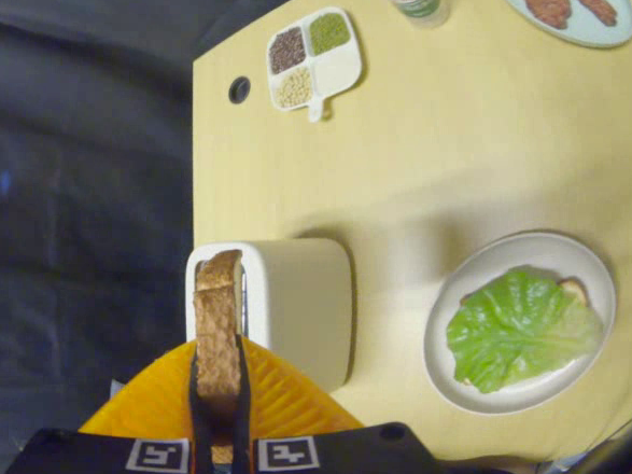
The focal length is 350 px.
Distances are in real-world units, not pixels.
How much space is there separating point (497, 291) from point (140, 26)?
847 millimetres

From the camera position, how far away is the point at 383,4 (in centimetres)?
39.7

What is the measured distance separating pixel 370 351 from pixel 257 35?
0.625 m

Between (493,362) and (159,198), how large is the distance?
76.0cm

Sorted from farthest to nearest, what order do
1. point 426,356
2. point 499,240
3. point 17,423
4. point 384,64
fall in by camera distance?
point 17,423, point 384,64, point 426,356, point 499,240

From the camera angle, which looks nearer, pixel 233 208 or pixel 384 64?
pixel 384 64

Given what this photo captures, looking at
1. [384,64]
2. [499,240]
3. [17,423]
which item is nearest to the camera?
[499,240]

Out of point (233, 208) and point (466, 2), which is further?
point (233, 208)

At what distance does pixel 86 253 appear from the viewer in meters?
0.645

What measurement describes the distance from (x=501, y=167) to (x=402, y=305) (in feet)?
0.677

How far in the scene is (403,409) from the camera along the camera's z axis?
389mm

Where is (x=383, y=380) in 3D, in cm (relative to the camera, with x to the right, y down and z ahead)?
(9.5, 20.5, 40.8)

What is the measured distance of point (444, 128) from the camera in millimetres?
370

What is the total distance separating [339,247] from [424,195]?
12.2cm

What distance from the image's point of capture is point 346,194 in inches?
17.76

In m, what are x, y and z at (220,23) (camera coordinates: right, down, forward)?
(-0.182, -0.545, 0.629)

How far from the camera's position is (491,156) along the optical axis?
1.112 feet

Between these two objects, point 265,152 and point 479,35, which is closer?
point 479,35

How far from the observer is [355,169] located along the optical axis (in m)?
0.442

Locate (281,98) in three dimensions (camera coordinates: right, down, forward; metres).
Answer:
(-0.043, -0.236, 0.490)

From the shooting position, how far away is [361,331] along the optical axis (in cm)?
43.2

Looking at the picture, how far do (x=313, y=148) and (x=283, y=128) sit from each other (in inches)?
2.87

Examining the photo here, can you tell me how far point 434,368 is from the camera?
1.136 ft
